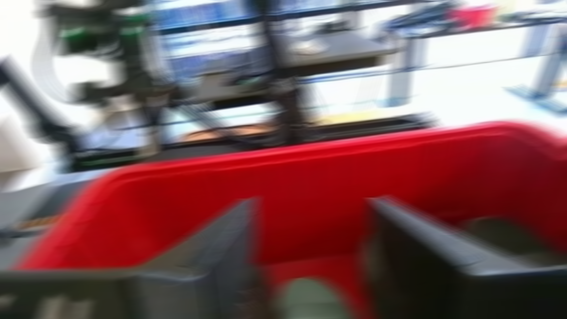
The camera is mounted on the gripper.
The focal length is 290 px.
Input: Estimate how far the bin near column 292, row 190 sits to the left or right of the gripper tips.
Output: left: 0.7 centimeters
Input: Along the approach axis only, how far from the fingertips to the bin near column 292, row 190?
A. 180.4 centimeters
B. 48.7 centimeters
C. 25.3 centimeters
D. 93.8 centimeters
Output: C. 25.3 centimeters
